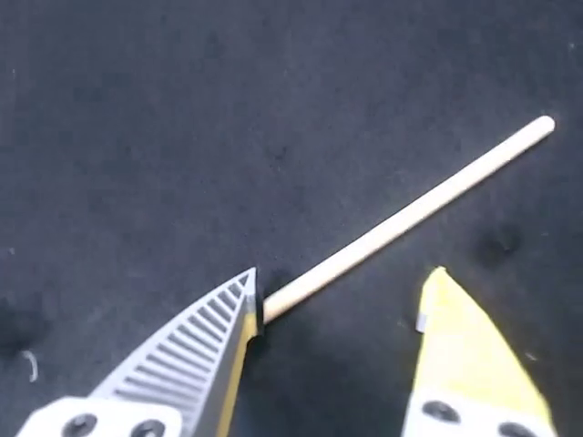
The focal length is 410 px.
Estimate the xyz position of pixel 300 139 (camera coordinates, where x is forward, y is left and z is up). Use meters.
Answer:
(0.153, -0.007, 0.027)

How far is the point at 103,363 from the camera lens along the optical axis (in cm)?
14.7

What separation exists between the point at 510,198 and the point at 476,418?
0.091 metres

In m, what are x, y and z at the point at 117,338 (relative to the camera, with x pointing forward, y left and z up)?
(0.148, 0.058, -0.044)

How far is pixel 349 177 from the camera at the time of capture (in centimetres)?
14.9

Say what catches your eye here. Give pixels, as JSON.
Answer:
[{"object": "loose chopstick", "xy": [411, 209]}]

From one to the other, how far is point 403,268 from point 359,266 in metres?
0.015

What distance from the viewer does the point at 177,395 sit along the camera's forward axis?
0.082 metres

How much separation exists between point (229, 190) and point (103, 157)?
5.1cm

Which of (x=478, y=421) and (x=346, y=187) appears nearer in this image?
(x=478, y=421)

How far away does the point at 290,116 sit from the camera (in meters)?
0.155

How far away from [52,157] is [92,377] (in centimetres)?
8.4

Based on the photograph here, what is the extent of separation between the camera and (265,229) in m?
0.149

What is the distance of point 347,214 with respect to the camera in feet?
0.483

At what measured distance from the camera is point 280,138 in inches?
6.07

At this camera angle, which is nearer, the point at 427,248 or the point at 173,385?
the point at 173,385

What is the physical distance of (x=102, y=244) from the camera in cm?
15.4
